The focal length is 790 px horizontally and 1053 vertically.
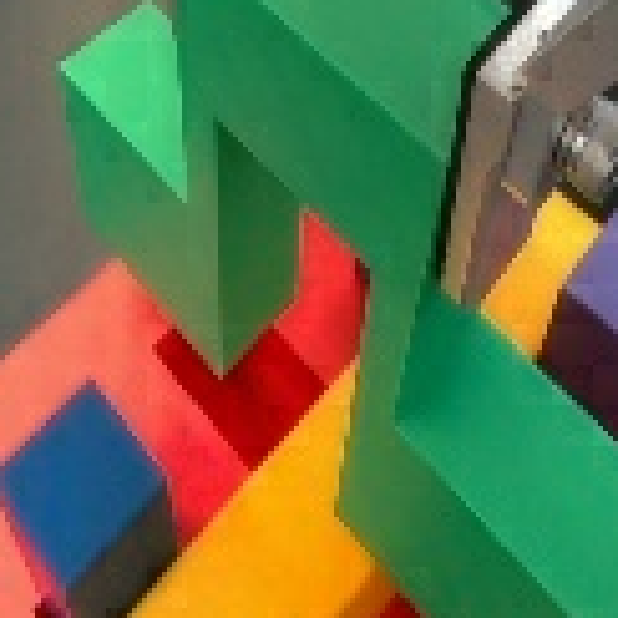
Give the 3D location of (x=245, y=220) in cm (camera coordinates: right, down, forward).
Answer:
(-1.5, -1.6, 18.8)

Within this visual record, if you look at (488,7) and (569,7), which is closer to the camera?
(569,7)

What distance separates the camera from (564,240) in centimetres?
25.5

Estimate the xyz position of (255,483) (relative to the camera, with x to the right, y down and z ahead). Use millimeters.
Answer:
(-14, 35, 214)

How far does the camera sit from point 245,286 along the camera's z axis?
0.204m

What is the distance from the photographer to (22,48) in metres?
0.420

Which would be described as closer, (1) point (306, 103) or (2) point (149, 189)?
(1) point (306, 103)

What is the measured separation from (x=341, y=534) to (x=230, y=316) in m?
0.052

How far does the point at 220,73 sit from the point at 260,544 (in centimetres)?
9.6

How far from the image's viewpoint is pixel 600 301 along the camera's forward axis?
21.1 centimetres

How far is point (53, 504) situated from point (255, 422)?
0.120 meters

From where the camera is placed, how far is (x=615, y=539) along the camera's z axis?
0.508 feet

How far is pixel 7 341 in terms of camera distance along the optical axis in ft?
1.090

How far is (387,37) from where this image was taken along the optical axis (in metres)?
0.131

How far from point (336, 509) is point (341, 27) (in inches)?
4.04

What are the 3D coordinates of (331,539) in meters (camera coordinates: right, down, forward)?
(0.006, 0.045, 0.207)

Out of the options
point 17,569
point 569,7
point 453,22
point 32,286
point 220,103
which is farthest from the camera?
point 32,286

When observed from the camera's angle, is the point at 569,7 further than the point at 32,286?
No

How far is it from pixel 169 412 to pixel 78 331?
0.136ft

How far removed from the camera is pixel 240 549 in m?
0.205

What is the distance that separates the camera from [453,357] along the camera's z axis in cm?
17.2

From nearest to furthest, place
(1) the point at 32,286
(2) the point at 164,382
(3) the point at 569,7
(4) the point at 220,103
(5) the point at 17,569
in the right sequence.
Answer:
(3) the point at 569,7
(4) the point at 220,103
(5) the point at 17,569
(2) the point at 164,382
(1) the point at 32,286
